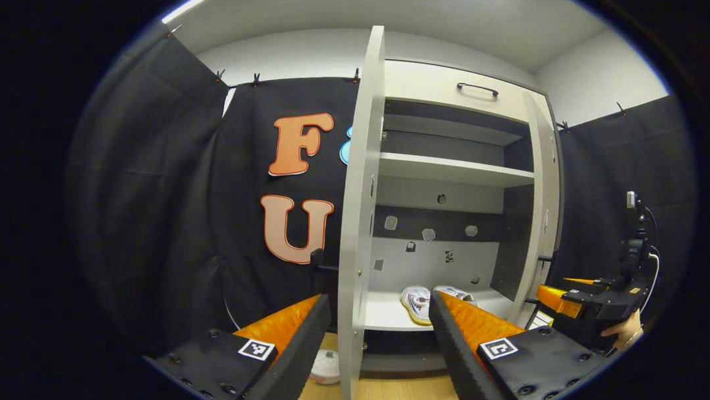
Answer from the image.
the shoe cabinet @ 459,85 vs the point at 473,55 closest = the shoe cabinet @ 459,85
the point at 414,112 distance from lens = 53.1 cm
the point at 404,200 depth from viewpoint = 71.1 cm
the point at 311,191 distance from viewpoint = 87.9 cm
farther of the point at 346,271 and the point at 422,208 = the point at 422,208
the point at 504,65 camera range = 91.5 cm
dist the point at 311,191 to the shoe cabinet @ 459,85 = 70.7 cm
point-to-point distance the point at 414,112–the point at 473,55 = 107.8 cm
